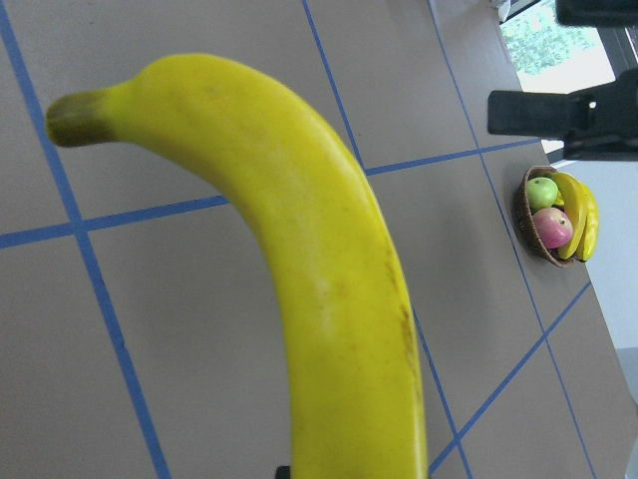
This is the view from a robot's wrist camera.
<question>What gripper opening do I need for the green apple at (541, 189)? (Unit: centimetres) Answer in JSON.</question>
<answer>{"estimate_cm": 6.6}</answer>
